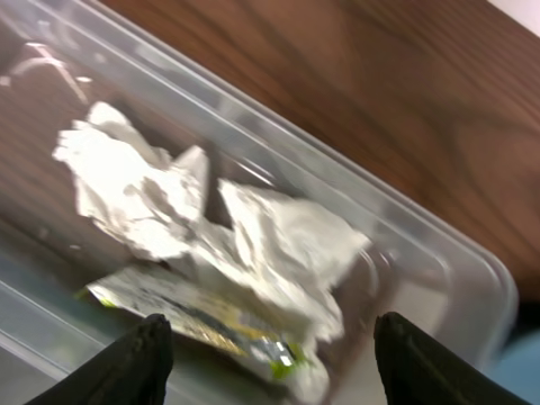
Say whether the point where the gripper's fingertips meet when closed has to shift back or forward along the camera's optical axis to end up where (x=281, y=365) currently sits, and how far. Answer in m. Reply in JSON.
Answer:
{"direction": "forward", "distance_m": 0.103}

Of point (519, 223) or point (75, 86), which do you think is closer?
point (75, 86)

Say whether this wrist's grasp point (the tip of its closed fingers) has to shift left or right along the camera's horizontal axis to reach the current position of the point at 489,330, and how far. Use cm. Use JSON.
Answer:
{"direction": "right", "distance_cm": 9.5}

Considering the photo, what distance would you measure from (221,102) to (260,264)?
4.42 inches

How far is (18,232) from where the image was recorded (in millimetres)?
231

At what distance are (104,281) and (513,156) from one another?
286mm

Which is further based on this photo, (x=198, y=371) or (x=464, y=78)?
(x=464, y=78)

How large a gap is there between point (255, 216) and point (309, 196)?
1.55 inches

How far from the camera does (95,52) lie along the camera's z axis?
24.3cm

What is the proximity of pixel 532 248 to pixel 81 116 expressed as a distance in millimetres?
328

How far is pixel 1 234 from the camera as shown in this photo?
23.0cm

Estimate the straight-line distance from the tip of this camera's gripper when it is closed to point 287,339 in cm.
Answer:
11.7

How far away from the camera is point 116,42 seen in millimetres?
245

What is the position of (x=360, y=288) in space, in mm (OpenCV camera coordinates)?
(61, 58, 246)

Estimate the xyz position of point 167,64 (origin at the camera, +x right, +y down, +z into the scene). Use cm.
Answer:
(-7.0, -9.4, 24.9)

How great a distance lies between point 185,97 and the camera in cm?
24.6

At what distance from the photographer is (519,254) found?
0.261 metres

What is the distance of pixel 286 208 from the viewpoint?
0.748 ft

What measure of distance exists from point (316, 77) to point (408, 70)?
0.226ft

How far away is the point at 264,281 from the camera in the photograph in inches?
8.59

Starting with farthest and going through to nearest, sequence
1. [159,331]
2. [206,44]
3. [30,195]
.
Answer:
[206,44], [30,195], [159,331]

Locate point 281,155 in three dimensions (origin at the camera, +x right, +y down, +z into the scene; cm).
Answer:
(0.8, -3.2, 24.8)

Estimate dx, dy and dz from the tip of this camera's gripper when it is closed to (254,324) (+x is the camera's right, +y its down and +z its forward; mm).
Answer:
(-8, 34, 107)

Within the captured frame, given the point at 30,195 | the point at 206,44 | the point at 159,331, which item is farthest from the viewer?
the point at 206,44

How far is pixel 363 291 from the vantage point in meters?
0.246

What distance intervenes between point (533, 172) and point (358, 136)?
13.5 centimetres

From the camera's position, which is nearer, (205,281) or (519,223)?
(205,281)
